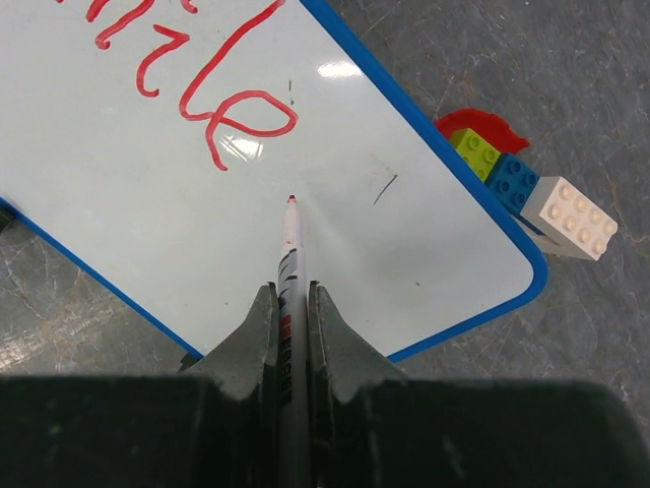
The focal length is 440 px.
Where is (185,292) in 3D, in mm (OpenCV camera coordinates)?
(-84, 29, 259)

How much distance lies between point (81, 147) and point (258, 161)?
93 millimetres

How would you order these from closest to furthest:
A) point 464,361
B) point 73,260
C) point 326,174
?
point 326,174 → point 73,260 → point 464,361

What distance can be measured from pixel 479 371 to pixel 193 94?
33.9cm

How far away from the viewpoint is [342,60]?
164 mm

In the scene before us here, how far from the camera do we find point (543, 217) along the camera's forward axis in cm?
30.5

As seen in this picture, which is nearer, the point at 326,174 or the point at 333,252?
the point at 326,174

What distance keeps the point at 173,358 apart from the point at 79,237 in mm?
111

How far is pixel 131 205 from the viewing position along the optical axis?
0.748 ft

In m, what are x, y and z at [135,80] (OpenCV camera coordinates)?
(-0.082, -0.071, 0.185)

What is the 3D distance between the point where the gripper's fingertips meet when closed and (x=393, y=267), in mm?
81

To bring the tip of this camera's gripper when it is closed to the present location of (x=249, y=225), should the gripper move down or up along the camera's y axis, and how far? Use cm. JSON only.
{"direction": "up", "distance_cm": 2.7}

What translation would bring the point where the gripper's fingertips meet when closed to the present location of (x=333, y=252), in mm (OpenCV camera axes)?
(13, -13, 70)

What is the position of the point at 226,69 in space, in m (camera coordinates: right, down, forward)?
(-0.040, -0.070, 0.175)

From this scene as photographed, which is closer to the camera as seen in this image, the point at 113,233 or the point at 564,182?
the point at 113,233

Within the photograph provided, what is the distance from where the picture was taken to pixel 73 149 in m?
0.21

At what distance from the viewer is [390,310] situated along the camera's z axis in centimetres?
23.4

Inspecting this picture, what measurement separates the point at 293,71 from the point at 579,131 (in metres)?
0.34

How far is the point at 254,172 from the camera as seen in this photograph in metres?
0.20

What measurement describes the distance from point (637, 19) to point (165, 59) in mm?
436

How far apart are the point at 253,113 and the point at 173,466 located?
0.17 m

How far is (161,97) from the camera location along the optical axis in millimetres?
188

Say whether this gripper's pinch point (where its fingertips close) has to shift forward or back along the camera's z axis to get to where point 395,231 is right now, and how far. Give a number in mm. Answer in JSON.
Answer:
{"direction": "forward", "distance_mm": 55}

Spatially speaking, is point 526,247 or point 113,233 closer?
point 526,247

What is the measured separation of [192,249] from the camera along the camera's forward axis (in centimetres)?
23.7

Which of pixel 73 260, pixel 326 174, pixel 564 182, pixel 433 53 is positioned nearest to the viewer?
pixel 326 174

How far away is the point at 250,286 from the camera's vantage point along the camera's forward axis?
245 millimetres
